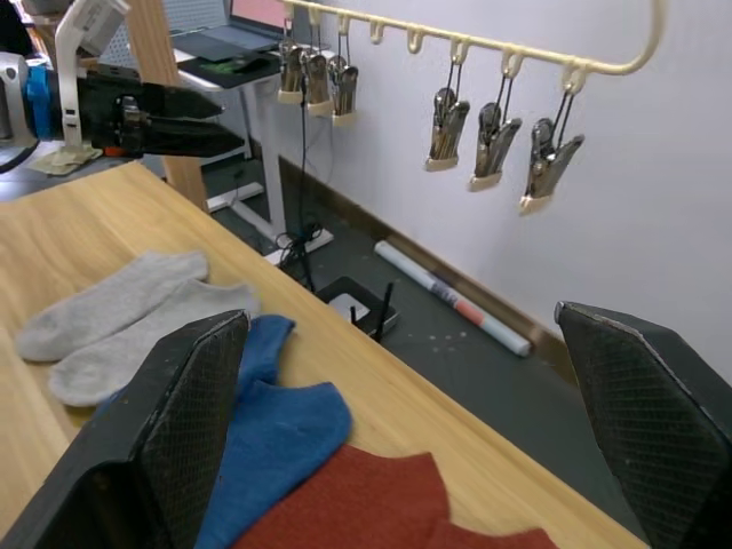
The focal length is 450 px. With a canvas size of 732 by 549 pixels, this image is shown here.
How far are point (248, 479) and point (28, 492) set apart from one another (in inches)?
6.46

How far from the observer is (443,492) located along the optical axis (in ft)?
1.021

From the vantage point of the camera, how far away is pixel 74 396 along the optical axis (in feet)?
1.233

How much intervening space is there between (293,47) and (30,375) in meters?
0.368

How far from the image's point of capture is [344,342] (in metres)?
0.424

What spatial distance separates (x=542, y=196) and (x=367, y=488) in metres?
0.236

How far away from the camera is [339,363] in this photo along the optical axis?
1.328 ft

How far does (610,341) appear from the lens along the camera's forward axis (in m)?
0.083

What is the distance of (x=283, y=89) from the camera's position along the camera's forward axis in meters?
0.367

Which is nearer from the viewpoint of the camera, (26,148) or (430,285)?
(26,148)

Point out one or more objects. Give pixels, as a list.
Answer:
- small black stand (363,307)

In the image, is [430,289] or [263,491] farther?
[430,289]

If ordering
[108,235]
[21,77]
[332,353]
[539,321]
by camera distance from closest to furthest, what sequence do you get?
[21,77], [332,353], [108,235], [539,321]

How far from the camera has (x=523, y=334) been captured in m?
1.224

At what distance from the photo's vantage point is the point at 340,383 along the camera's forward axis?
387 mm

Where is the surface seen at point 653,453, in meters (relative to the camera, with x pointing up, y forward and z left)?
(-0.030, 0.071, -0.047)

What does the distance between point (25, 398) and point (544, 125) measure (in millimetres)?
464

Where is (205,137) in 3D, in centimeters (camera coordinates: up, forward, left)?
(10.5, 36.1, 12.9)
